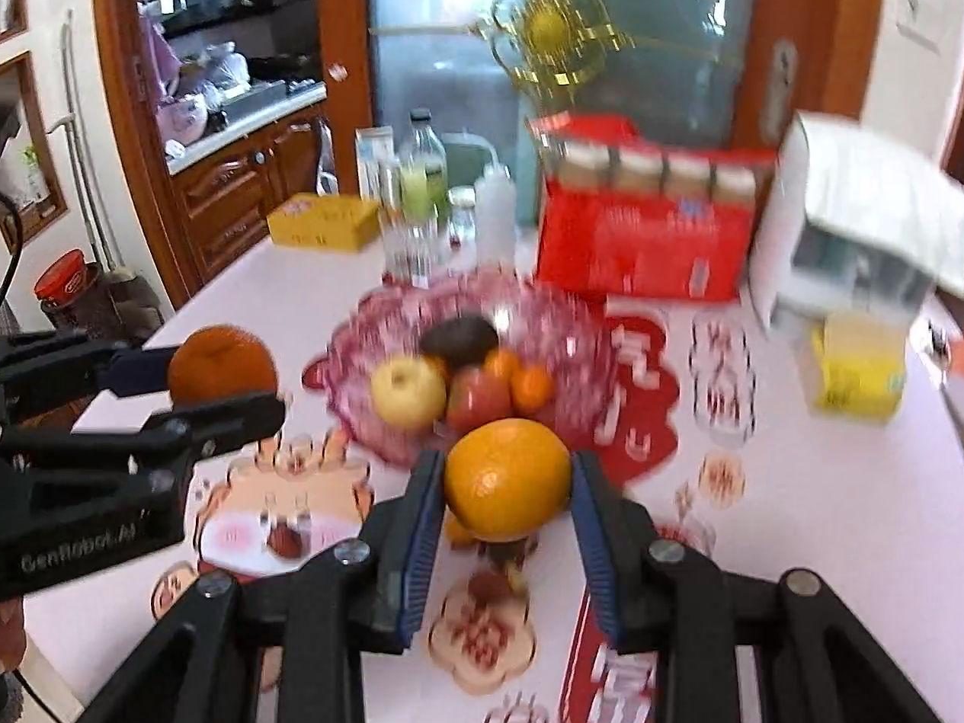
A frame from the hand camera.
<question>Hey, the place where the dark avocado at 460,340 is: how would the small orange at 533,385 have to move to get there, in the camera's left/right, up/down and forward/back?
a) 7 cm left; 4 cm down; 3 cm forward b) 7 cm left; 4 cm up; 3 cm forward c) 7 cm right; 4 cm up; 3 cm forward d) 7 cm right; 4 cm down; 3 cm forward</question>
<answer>b)</answer>
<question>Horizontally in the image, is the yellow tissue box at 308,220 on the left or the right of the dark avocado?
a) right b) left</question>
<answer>b)</answer>
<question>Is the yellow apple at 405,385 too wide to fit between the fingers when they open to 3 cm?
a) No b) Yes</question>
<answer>b)</answer>
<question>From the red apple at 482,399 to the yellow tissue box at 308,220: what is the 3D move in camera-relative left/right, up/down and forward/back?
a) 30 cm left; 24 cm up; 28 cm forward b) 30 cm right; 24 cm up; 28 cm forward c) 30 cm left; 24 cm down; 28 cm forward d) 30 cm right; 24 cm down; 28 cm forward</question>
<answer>a)</answer>
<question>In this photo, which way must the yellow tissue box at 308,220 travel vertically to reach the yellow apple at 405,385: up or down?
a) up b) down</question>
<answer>b)</answer>
